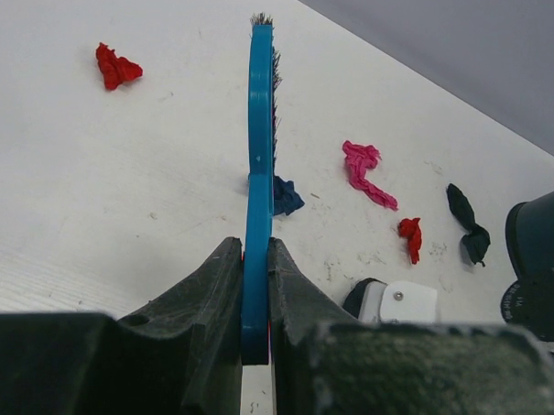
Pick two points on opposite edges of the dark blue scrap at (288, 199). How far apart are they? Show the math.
Physical span ≈ 3.6 cm
Edges: (288, 182), (289, 215)
Span in the image = √((289 − 288)² + (215 − 182)²) = 33 px
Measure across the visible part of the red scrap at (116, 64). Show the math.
Physical span ≈ 4.3 cm
Edges: (107, 45), (125, 81)
Span in the image = √((125 − 107)² + (81 − 45)²) = 40 px
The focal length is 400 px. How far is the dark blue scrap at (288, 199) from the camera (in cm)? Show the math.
Distance = focal length × physical span / span in the image = 400 × 3.6 / 33 = 43.6 cm
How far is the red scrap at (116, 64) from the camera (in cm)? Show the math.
Distance = focal length × physical span / span in the image = 400 × 4.3 / 40 = 43.0 cm
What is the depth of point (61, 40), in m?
0.42
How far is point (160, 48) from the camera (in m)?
0.47
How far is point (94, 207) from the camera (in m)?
0.35
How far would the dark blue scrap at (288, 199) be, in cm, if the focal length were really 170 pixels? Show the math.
Distance = focal length × physical span / span in the image = 170 × 3.6 / 33 = 18.5 cm
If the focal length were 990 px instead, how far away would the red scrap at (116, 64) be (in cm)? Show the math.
Distance = focal length × physical span / span in the image = 990 × 4.3 / 40 = 106.4 cm
